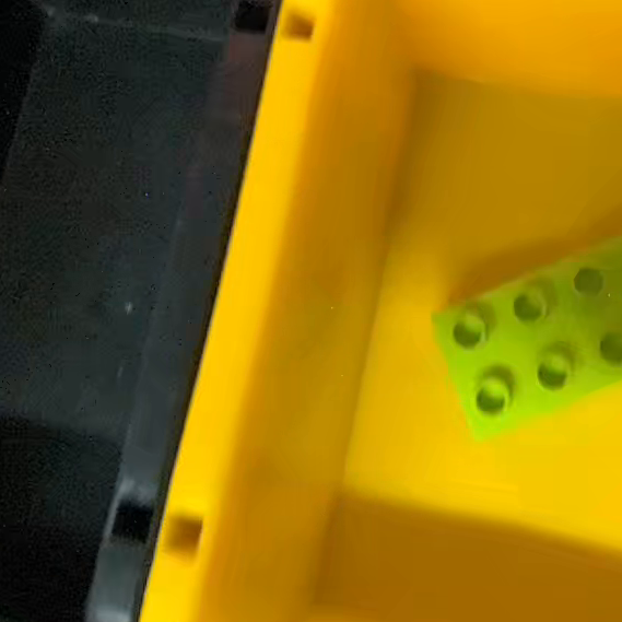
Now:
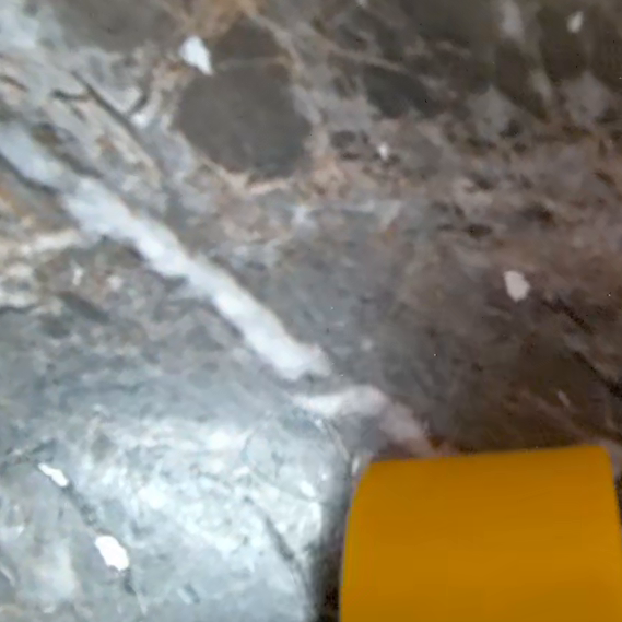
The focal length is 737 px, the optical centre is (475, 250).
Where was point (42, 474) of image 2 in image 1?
out of view
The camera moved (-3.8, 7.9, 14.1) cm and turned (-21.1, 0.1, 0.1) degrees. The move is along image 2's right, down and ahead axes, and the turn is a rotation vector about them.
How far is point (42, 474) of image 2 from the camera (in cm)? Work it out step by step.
Match in image 1: out of view, so can't triangulate
Depth by eye ≈ 10.1 cm
